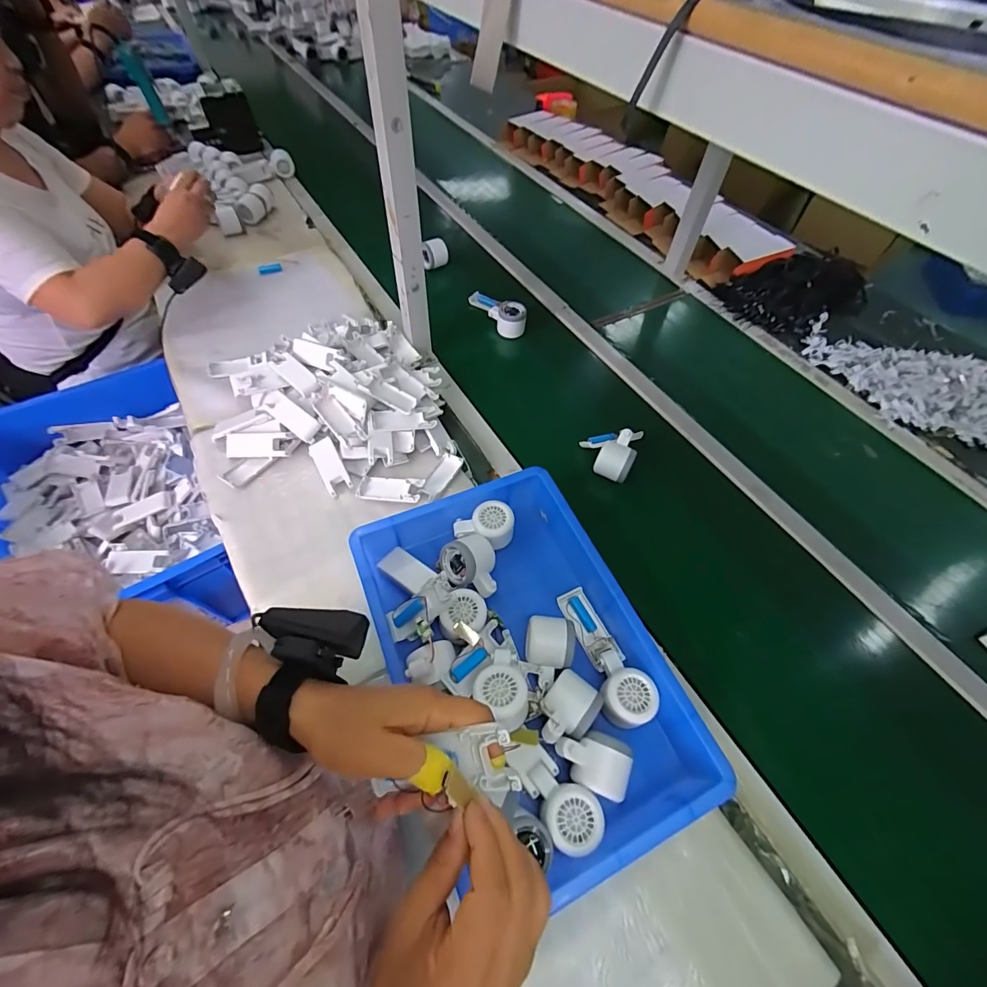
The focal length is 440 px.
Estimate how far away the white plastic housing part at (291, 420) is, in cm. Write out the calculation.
Edges: (265, 395), (316, 435)
Real size: about 10.5 cm
Size in the image = sqrt((316 - 265)^2 + (435 - 395)^2) = 65 px
Distance from the camera = focal length * real size / size in the image = 440 * 10.5 / 65 = 71.1 cm
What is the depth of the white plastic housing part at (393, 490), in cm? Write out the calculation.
Edges: (358, 487), (420, 492)
Real size: about 9.7 cm
Size in the image = sqrt((420 - 358)^2 + (492 - 487)^2) = 62 px
Distance from the camera = focal length * real size / size in the image = 440 * 9.7 / 62 = 68.8 cm
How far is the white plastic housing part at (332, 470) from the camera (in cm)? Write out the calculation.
Edges: (311, 443), (337, 495)
Real size: about 9.2 cm
Size in the image = sqrt((337 - 311)^2 + (495 - 443)^2) = 58 px
Distance from the camera = focal length * real size / size in the image = 440 * 9.2 / 58 = 69.8 cm
